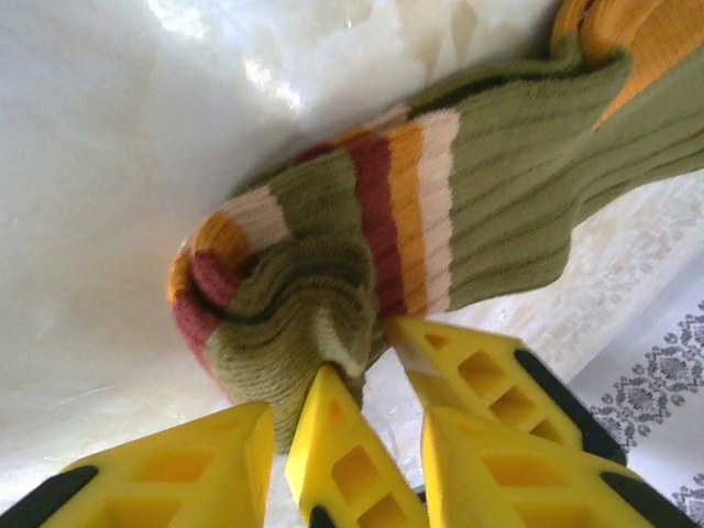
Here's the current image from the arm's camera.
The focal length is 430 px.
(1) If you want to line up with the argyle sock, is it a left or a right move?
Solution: Right
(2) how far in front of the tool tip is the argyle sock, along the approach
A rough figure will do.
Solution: Roughly 5 centimeters
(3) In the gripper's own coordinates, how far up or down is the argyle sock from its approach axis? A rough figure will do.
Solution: 3 centimeters up
